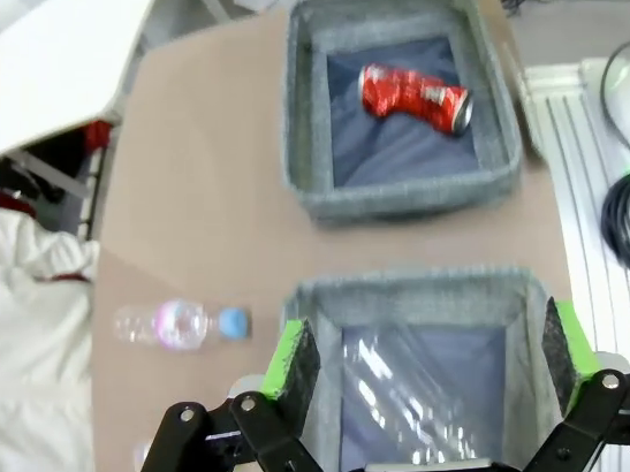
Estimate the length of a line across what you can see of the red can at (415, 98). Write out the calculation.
Real span ≈ 12.7 cm
Endpoints: (359, 85), (471, 112)
Span in the image = √((471 − 359)² + (112 − 85)²) = 115 px
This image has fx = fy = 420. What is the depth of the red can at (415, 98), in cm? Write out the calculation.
Distance = focal length × real span / span in the image = 420 × 12.7 / 115 = 46.4 cm
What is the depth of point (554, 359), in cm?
11.4
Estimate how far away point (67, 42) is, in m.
0.731
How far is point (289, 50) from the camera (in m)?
0.449
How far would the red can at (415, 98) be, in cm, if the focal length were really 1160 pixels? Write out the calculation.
Distance = focal length × real span / span in the image = 1160 × 12.7 / 115 = 128.1 cm
